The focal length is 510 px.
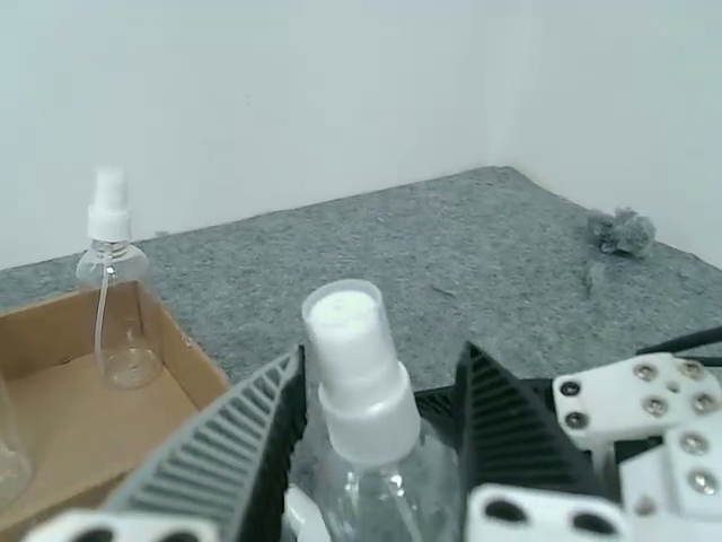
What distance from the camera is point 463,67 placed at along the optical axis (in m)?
0.688

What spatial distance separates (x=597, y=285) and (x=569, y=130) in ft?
0.950

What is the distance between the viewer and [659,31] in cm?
60.0

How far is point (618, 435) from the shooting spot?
0.423 ft

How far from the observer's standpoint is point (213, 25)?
0.464 meters

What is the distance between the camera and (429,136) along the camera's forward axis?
28.14 inches

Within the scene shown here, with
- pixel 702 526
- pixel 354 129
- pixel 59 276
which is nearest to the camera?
pixel 702 526

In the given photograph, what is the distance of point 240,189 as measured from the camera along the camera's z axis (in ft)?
1.852

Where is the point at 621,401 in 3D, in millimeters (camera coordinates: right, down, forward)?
(68, 33, 132)

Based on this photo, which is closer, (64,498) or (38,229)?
(64,498)

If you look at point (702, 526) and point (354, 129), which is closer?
point (702, 526)

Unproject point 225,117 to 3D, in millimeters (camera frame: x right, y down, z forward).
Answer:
(-135, -156, 513)

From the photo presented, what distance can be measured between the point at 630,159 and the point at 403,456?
26.21 inches

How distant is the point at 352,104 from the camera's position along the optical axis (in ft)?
1.981

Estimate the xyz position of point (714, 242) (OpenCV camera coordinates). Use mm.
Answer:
(428, -37, 614)

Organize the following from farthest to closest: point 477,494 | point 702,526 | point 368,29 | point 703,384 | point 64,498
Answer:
1. point 368,29
2. point 64,498
3. point 703,384
4. point 702,526
5. point 477,494

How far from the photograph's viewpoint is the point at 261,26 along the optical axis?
1.608 ft

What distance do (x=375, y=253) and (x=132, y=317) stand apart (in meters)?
0.270

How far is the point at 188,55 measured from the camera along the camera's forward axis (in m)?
0.463

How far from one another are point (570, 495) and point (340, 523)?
8.6cm

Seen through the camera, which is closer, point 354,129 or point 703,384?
point 703,384

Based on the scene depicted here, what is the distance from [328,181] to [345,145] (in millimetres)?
49

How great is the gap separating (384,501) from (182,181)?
0.448 meters
